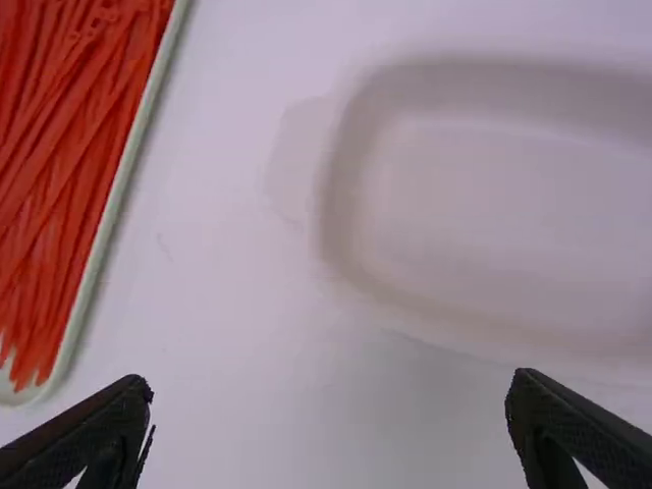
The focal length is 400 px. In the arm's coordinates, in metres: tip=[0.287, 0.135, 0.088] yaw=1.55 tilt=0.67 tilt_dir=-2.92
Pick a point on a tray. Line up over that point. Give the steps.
Tray: at (113, 219)
Going straight down, the gripper lands at: (375, 358)
Error right in the picture ≈ -0.163 m
Error up in the picture ≈ 0.086 m
Picture right, in the arm's axes = (cos(yaw), sin(yaw)) = (cos(1.55), sin(1.55)) = (0.021, 1.000)
Picture up, in the arm's axes = (-sin(yaw), cos(yaw)) = (-1.000, 0.021)
Move = error right × picture right + error up × picture up = -0.163 × (0.021, 1.000) + 0.086 × (-1.000, 0.021) = (-0.089, -0.161) m
Goal = tip + move = (0.287, 0.135) + (-0.089, -0.161) = (0.198, -0.026) m
Distance to move = √((-0.089)² + (-0.161)²) = 0.184 m
Lined up to begin with (within 0.02 m)? 0.184 ≥ 0.02, so no
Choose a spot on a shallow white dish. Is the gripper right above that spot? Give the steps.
Shallow white dish: at (489, 225)
Going straight down, the gripper lands at: (375, 358)
Error right in the picture ≈ 0.063 m
Error up in the picture ≈ 0.069 m
Picture right, in the arm's axes = (cos(yaw), sin(yaw)) = (cos(1.55), sin(1.55)) = (0.021, 1.000)
Picture up, in the arm's axes = (-sin(yaw), cos(yaw)) = (-1.000, 0.021)
Move = error right × picture right + error up × picture up = 0.063 × (0.021, 1.000) + 0.069 × (-1.000, 0.021) = (-0.068, 0.064) m
Goal = tip + move = (0.287, 0.135) + (-0.068, 0.064) = (0.219, 0.199) m
Distance to move = √((-0.068)² + 0.064²) = 0.093 m
Lined up (within 0.02 m)? 0.093 ≥ 0.02, so no
